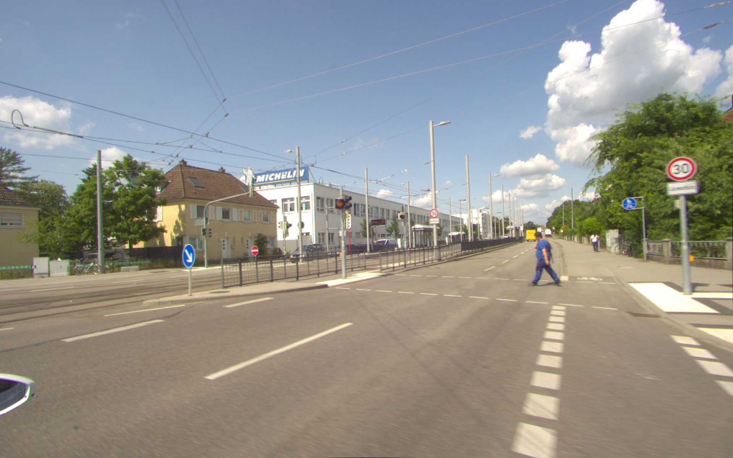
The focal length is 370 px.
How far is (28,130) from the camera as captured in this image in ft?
39.0

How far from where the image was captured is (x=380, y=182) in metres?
26.2

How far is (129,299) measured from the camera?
36.0 feet

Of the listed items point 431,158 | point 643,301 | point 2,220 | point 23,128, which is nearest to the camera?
point 643,301

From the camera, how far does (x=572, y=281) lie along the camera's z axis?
44.5ft

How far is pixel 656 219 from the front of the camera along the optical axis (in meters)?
20.4

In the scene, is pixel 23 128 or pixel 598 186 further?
pixel 598 186

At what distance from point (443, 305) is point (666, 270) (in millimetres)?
12195

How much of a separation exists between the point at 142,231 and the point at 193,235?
503 centimetres

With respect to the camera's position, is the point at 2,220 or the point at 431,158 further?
the point at 2,220

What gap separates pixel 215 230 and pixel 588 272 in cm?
3261

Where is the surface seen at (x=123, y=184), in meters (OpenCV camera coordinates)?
(-19.58, -4.03, 30.15)

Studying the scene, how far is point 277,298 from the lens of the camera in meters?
9.52

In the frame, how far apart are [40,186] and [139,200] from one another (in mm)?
54901

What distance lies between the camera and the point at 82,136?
502 inches

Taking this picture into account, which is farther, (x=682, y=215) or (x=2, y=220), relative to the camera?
(x=2, y=220)

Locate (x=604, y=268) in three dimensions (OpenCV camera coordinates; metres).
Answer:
(10.60, 1.42, 16.73)

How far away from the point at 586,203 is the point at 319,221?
39.5 meters

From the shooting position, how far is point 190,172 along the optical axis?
3907cm

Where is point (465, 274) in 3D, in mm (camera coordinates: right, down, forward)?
(4361, 1630, 16619)

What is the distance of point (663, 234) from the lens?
1798 centimetres

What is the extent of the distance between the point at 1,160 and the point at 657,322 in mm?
77959

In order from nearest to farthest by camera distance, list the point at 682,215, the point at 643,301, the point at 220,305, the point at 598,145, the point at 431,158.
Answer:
the point at 220,305
the point at 643,301
the point at 682,215
the point at 431,158
the point at 598,145
